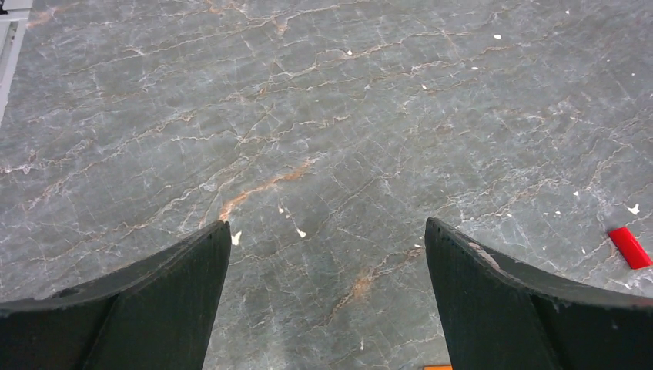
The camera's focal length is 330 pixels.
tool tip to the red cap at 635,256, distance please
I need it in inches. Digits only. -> 9.6
